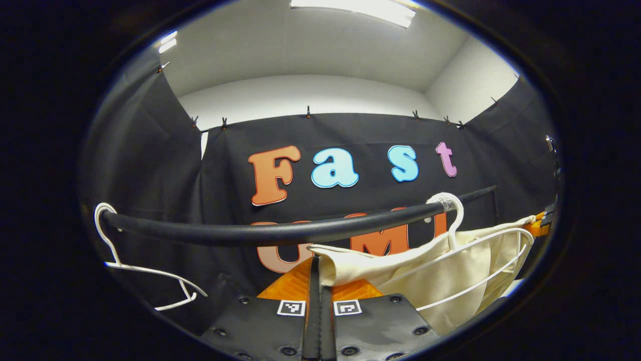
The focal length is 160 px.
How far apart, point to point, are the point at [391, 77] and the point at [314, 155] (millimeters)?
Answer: roughly 1967 millimeters
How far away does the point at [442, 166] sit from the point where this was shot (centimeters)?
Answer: roughly 78.4 centimeters
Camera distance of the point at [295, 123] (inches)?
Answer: roughly 36.4 inches
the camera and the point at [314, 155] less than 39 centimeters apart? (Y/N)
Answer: N
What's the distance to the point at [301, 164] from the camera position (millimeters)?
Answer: roughly 784 millimeters
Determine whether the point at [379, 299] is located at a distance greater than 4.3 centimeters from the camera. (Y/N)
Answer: Y
